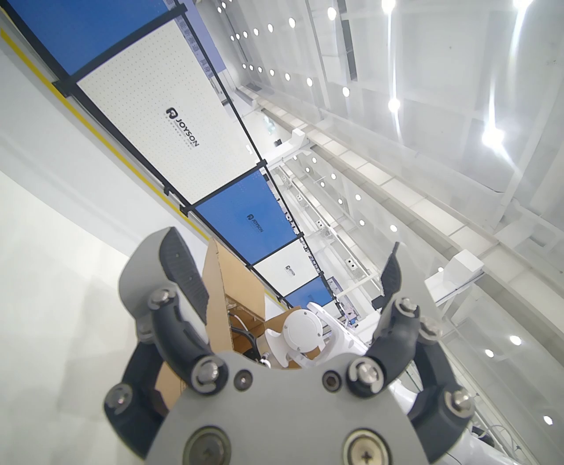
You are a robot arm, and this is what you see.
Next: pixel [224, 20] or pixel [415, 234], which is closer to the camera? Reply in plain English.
Of pixel [224, 20] and pixel [415, 234], the lower depth value goes to pixel [415, 234].

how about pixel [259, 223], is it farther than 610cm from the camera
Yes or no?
no

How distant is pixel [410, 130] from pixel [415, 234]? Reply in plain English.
The distance of pixel [415, 234] from pixel [410, 130] is about 409cm.

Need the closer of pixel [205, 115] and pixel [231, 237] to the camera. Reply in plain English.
When pixel [205, 115] and pixel [231, 237] are compared by distance to the camera, the closer is pixel [205, 115].

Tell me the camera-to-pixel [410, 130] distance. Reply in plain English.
Relative to the camera, pixel [410, 130] sits at a depth of 792cm.

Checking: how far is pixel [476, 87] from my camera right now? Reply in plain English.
The distance from the camera to pixel [476, 87] is 551cm.

